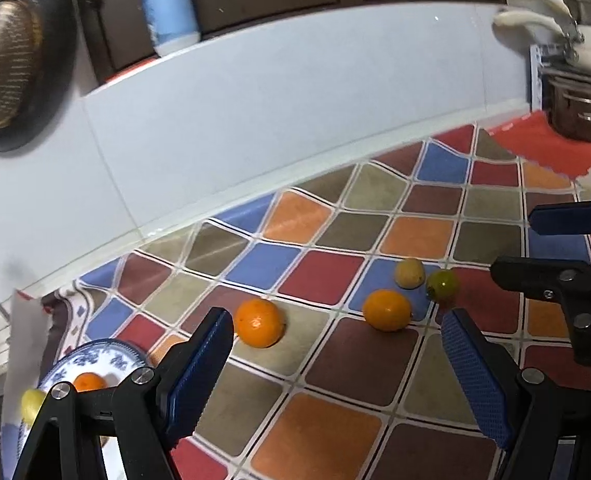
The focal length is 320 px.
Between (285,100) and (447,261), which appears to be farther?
(285,100)

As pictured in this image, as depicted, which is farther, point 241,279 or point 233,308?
point 241,279

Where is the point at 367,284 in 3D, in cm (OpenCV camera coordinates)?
(6.5, 4.0, 28.3)

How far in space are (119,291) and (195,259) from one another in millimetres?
124

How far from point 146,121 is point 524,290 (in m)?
0.390

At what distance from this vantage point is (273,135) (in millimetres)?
386

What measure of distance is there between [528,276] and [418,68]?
39.4 cm

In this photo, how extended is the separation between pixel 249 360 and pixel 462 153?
39.9 cm

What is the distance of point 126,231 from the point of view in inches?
15.23

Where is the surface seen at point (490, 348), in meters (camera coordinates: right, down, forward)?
(0.057, 0.033, 0.078)

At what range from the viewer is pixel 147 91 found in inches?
12.35

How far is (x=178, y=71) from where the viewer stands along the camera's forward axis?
0.314 metres

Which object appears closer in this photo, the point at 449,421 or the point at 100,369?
the point at 449,421

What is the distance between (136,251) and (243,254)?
143mm

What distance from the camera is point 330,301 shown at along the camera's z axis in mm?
279

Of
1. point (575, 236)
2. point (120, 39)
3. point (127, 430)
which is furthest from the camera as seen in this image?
point (120, 39)

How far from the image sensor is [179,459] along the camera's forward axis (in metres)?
0.184

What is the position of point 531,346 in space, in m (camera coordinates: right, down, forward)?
(0.166, 0.080, 0.174)

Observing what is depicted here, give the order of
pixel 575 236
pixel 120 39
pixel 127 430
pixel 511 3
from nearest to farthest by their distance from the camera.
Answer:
pixel 127 430 < pixel 575 236 < pixel 120 39 < pixel 511 3

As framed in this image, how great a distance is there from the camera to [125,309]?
1.159ft

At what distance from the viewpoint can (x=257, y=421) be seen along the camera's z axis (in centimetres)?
20.1

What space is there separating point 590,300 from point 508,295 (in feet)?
0.539

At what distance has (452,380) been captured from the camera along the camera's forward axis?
0.182 m
